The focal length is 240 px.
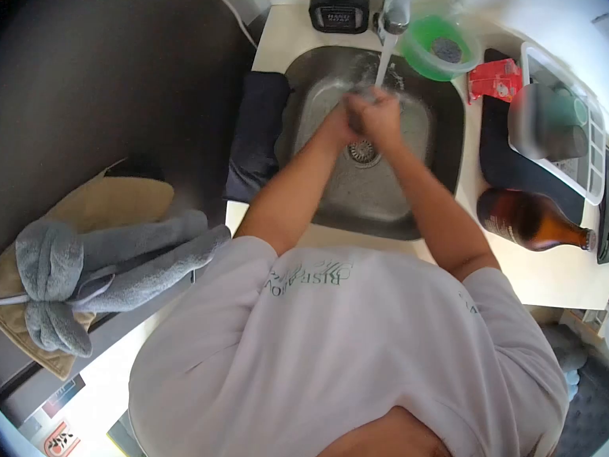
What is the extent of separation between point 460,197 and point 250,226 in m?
0.388

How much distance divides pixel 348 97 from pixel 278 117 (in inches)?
6.82

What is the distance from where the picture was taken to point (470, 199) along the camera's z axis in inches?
15.41

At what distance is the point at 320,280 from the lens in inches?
8.22

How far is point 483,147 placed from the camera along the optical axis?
36.5 centimetres

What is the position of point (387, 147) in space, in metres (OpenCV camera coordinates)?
(0.123, -0.122, 0.334)

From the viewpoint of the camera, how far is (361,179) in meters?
0.631

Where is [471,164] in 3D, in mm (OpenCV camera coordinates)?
(322, -127, 380)

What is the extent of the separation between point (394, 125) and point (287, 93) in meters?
0.259

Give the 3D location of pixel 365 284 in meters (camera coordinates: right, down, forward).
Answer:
(0.053, 0.049, 0.205)

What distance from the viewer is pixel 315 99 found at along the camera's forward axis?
1.956ft

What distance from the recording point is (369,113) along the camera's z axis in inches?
12.88

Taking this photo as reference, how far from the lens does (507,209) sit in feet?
0.961

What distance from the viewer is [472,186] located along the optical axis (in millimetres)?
386

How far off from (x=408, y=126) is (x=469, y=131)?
25.8 cm

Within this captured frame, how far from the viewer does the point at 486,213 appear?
14.05 inches

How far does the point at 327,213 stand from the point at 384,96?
36.4 centimetres
